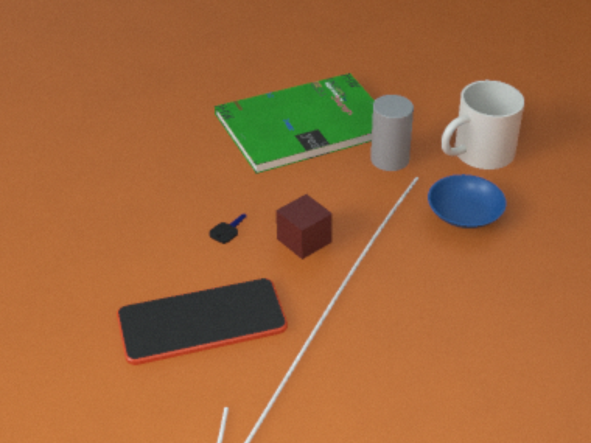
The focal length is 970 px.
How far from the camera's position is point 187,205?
111.9cm

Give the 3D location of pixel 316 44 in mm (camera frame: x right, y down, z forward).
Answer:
(31, -246, 1371)

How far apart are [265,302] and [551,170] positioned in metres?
0.409

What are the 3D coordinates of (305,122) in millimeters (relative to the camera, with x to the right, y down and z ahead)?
(13, -123, 1213)

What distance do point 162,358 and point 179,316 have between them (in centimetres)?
5.1

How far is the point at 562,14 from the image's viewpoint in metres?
1.439

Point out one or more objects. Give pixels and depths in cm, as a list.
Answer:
- phone (199, 320): 97.7 cm
- cylinder (391, 132): 112.4 cm
- book (299, 122): 121.3 cm
- bowl (467, 201): 111.4 cm

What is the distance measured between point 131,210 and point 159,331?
7.66 inches

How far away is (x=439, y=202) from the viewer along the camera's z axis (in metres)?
1.107

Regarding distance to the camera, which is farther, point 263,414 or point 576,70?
point 576,70

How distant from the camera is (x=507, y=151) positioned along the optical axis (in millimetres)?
1153

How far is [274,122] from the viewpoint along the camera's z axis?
1.213 meters

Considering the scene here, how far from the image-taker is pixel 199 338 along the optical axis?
3.150ft

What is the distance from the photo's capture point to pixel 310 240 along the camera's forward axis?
1042mm

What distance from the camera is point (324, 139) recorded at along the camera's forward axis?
118.7 cm

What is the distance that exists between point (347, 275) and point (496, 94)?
324 millimetres
